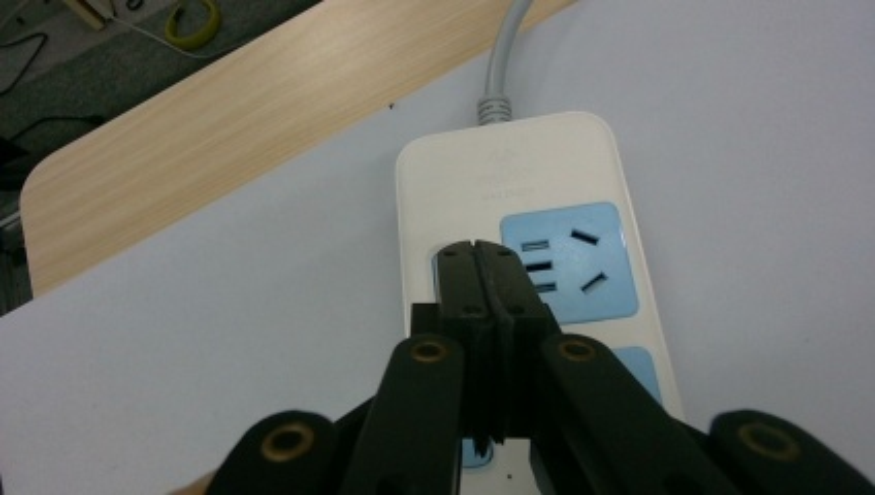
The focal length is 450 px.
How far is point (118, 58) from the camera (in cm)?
123.2
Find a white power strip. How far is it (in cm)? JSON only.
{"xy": [537, 186], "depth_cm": 13.7}
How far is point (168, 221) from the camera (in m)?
0.219
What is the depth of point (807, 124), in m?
0.162
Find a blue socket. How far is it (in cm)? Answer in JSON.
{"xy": [568, 265], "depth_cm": 12.8}
